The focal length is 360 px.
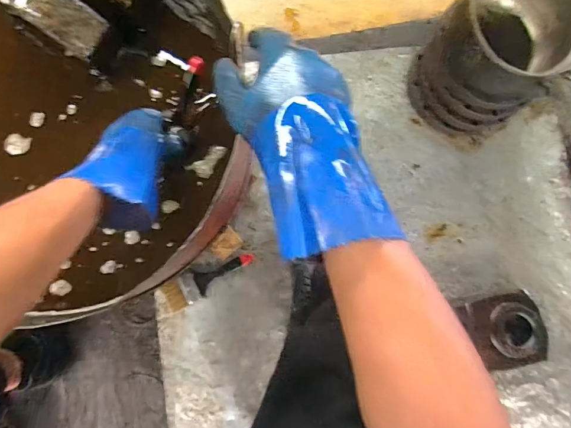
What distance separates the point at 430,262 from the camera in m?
0.930

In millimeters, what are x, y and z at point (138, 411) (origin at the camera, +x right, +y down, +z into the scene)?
(-320, 428, 792)

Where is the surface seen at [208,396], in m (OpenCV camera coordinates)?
(-0.169, 0.399, 0.797)

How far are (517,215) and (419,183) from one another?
10.54 inches

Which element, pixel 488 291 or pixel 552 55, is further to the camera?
pixel 488 291

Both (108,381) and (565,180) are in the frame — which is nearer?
(108,381)

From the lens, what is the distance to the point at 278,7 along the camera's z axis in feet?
3.168

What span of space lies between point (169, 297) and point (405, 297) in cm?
66.1

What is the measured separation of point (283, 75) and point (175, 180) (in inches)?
12.74

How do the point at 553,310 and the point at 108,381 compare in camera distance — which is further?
the point at 553,310

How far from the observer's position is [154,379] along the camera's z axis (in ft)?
2.629

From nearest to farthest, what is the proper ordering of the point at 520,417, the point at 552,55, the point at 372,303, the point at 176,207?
the point at 372,303, the point at 176,207, the point at 552,55, the point at 520,417

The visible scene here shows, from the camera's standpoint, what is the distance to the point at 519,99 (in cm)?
81.6

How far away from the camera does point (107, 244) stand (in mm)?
520

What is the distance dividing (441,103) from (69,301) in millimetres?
885

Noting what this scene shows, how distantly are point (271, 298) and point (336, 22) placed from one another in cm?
76.5

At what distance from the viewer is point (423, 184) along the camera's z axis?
953 mm

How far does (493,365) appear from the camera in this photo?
869 millimetres

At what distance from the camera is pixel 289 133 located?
0.831ft

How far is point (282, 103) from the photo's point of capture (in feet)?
0.857

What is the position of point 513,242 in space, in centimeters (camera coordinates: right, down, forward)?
(59.9, 7.3, 96.1)

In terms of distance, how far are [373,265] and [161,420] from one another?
770mm

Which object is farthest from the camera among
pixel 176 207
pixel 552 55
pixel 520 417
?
pixel 520 417
